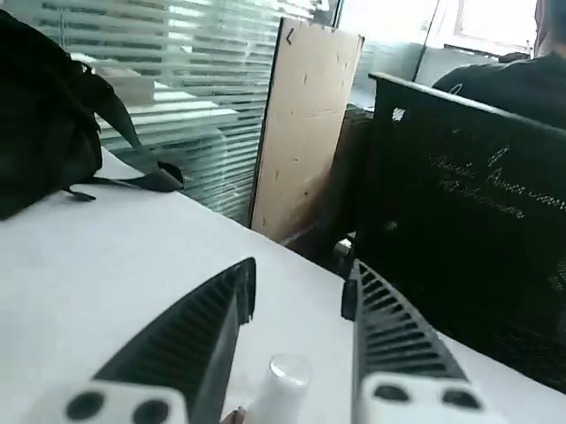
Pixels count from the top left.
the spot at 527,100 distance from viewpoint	0.615 m.
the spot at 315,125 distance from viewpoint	1.191 m.
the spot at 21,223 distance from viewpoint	0.445 m.
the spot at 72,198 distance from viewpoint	0.512 m.
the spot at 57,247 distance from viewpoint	0.421 m.
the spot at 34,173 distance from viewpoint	0.470 m.
